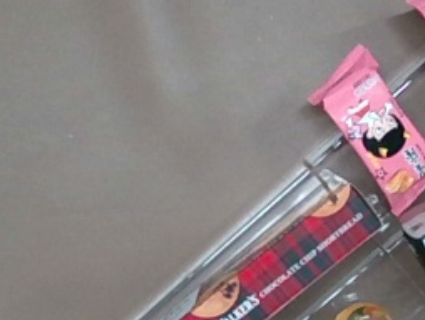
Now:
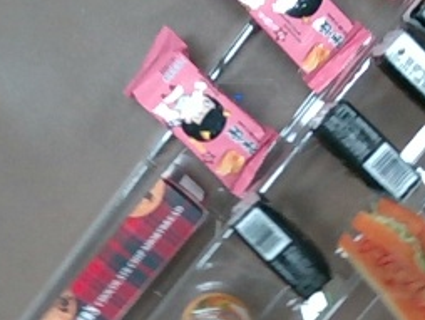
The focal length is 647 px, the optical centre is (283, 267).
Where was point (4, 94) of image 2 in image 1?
[179, 83]
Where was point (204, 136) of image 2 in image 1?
[382, 153]
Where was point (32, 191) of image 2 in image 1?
[186, 179]
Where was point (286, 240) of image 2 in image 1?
out of view
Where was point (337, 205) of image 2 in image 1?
out of view
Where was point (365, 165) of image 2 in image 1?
out of view
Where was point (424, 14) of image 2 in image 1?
out of view
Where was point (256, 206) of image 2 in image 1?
out of view
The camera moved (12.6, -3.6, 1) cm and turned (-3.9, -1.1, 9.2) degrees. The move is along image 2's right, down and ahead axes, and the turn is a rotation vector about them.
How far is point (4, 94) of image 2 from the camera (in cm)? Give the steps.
In image 1: (179, 83)
Lens distortion: small
Without the rotation = (179, 83) rotated by (3.9, 1.1, -9.2) degrees = (157, 54)
Disparity in x = 157 - 4 = 153 px
Pixels from centre = 157 - 283 = -126 px
Depth = (focal length · move right - pixels from centre · move ahead) / disparity = (647 · 12.6 - (-126) · 1) / 153 = (8152.2 - (-126)) / 153 = 8278.2 / 153 = 54.1 cm
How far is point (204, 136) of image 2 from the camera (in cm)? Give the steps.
In image 1: (382, 153)
Lens distortion: small
Without the rotation = (382, 153) rotated by (3.9, 1.1, -9.2) degrees = (373, 91)
Disparity in x = 373 - 204 = 169 px
Pixels from centre = 373 - 283 = 90 px
Depth = (focal length · move right - pixels from centre · move ahead) / disparity = (647 · 12.6 - 90 · 1) / 169 = (8152.2 - 90) / 169 = 8062.2 / 169 = 47.7 cm
